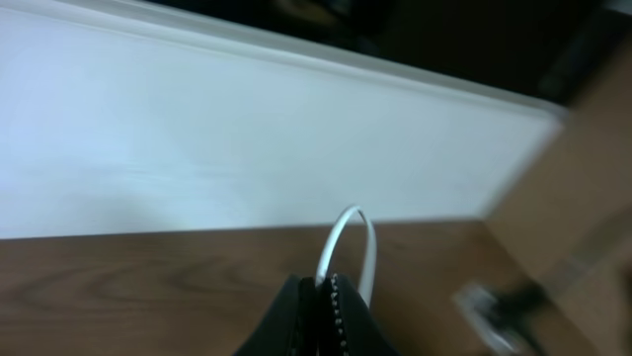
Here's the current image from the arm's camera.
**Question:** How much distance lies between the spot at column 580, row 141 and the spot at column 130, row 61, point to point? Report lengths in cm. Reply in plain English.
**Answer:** The straight-line distance between the spot at column 580, row 141 and the spot at column 130, row 61 is 95.2 centimeters.

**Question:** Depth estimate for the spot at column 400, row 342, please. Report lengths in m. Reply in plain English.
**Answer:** In this image, the depth of the spot at column 400, row 342 is roughly 0.585 meters.

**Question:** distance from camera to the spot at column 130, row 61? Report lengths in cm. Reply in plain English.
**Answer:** Relative to the camera, the spot at column 130, row 61 sits at a depth of 39.6 centimeters.

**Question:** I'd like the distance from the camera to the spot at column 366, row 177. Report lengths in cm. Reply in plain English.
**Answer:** Looking through the camera, the spot at column 366, row 177 is about 69.7 centimeters away.

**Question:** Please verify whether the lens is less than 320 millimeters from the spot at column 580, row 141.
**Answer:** no

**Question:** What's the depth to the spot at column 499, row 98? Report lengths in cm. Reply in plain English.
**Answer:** The spot at column 499, row 98 lies at roughly 69.9 centimeters from the camera.

